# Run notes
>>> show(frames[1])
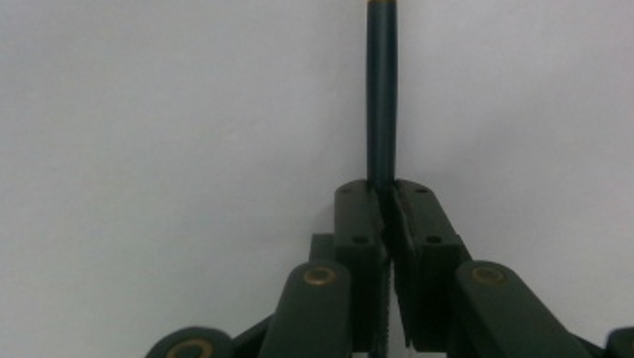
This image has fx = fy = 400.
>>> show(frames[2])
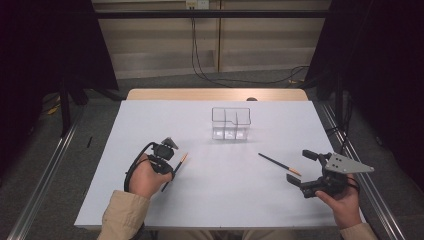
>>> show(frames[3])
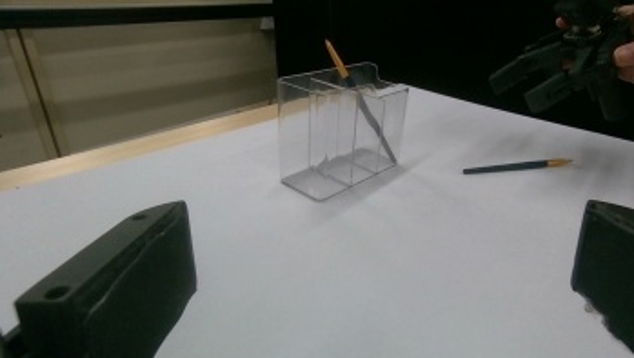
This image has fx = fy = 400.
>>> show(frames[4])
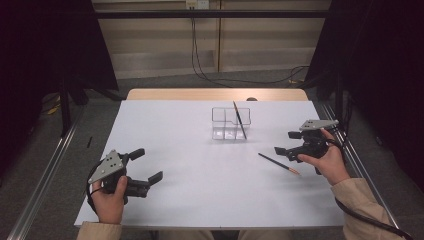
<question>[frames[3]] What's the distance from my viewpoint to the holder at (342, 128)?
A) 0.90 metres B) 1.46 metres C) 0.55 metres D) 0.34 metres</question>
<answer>D</answer>
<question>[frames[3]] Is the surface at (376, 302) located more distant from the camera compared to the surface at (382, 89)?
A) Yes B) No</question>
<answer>B</answer>
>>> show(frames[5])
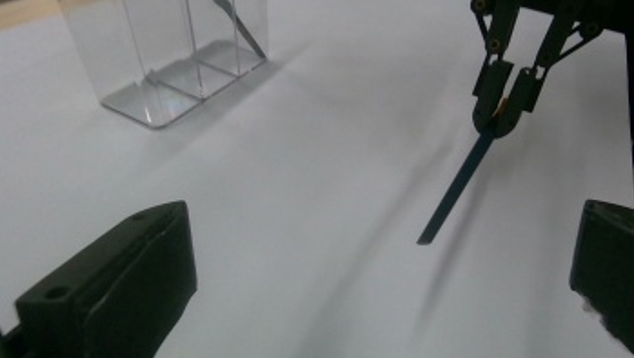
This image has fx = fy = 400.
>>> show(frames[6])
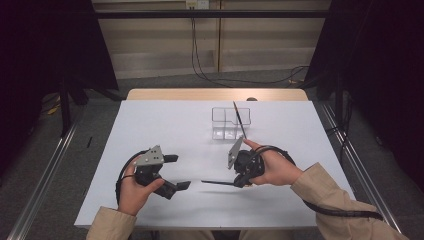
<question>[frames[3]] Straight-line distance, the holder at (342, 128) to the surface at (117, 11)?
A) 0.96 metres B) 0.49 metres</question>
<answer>A</answer>
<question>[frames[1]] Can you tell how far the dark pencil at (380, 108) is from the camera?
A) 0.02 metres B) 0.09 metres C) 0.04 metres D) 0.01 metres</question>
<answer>B</answer>
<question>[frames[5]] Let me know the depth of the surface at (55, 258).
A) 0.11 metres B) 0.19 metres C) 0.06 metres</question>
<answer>B</answer>
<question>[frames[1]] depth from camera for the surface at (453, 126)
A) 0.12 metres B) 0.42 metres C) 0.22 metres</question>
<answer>A</answer>
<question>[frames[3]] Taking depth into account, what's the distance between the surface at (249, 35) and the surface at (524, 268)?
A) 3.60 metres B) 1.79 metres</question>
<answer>B</answer>
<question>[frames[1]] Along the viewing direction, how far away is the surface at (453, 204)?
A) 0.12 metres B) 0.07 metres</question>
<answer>A</answer>
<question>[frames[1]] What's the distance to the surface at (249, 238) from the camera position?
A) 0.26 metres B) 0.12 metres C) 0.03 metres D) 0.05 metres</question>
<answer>B</answer>
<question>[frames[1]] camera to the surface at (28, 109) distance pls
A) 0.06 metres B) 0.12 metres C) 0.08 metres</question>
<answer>B</answer>
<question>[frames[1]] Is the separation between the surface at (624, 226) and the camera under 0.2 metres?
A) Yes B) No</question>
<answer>A</answer>
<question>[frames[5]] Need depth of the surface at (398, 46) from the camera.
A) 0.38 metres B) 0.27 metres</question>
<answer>A</answer>
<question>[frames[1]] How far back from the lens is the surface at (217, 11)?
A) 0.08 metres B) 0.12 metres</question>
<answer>B</answer>
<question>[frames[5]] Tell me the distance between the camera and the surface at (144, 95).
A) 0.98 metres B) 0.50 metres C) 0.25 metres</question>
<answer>C</answer>
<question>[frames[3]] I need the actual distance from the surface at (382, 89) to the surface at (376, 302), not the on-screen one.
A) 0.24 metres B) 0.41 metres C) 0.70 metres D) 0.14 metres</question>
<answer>A</answer>
